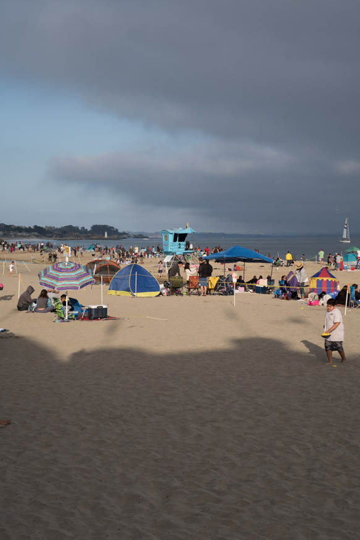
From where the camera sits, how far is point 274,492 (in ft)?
16.0

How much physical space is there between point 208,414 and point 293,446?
4.89 feet

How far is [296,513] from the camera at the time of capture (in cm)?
449

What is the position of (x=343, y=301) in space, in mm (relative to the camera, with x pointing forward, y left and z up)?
(18777, -6469, -1258)

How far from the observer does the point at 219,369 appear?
9655 millimetres

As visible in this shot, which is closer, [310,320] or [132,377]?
[132,377]

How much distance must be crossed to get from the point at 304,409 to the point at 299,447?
1.46 m

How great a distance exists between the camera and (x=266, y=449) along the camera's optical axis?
592 cm

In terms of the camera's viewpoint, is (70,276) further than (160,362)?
Yes

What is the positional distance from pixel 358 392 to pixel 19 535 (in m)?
6.15

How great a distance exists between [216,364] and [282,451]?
13.7 feet

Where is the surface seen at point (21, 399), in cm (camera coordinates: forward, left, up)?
(761, 256, -210)

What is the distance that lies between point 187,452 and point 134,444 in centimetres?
72

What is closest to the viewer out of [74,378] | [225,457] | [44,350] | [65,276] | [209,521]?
[209,521]

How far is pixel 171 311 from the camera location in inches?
690

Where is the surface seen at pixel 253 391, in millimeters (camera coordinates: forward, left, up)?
(8189, -1268, -2123)

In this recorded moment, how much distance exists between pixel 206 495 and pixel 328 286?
17003 millimetres

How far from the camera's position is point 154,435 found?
6324 mm

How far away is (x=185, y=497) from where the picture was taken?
188 inches

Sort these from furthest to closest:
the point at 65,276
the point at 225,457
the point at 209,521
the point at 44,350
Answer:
the point at 65,276 > the point at 44,350 > the point at 225,457 > the point at 209,521

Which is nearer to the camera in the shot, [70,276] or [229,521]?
[229,521]

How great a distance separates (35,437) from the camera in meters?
6.15

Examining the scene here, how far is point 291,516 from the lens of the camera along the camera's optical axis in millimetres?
4440
